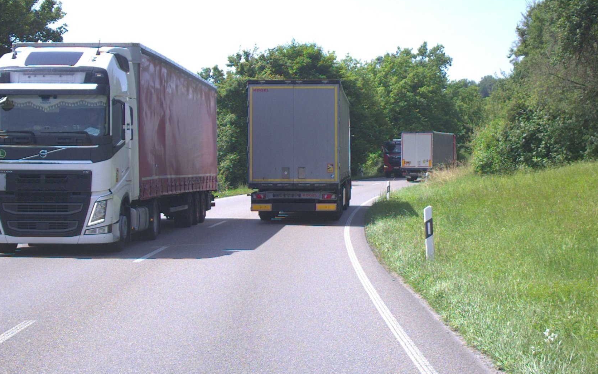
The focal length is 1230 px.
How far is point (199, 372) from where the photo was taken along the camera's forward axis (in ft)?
31.1

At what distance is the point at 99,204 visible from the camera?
22.6m

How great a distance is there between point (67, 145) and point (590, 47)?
2204cm

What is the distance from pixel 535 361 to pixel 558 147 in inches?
1825

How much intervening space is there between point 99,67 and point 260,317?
441 inches

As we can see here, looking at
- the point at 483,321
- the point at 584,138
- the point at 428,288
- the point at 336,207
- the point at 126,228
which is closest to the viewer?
the point at 483,321

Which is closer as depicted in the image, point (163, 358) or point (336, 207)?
point (163, 358)

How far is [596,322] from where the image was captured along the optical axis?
1155cm

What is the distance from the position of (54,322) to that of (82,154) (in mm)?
10630

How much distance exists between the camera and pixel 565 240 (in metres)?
21.2

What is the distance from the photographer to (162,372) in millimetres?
9347

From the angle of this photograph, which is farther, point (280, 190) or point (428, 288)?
point (280, 190)

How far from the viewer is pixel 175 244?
81.5ft

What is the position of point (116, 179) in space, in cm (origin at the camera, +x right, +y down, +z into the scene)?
(-335, -14, 2253)

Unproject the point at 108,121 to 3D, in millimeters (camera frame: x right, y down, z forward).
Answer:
(-3741, -1284, 24083)

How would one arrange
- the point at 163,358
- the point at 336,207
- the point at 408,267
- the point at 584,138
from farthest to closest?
the point at 584,138 > the point at 336,207 > the point at 408,267 > the point at 163,358

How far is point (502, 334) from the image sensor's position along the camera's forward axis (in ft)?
33.6

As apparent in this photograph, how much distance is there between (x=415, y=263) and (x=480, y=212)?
1392cm

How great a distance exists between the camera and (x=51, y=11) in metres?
36.0

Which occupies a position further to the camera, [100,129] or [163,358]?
[100,129]

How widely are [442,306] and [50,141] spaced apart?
11.1m

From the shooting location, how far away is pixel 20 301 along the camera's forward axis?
14329 millimetres

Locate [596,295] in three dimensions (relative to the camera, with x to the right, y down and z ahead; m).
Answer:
(3.19, 1.16, 13.20)
